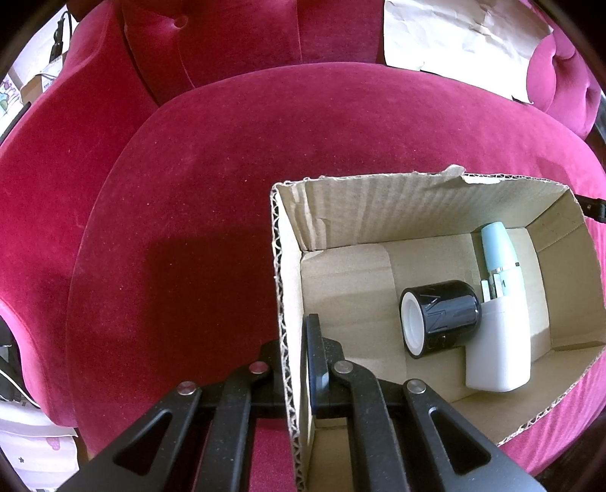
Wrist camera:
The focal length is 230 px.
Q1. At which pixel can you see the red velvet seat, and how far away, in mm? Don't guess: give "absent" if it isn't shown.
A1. [189, 189], 179 mm

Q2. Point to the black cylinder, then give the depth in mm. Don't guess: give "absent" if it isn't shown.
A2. [439, 318], 93 mm

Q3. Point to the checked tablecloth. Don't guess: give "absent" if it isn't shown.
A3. absent

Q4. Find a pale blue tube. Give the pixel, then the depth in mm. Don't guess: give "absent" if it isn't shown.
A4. [496, 246], 111 mm

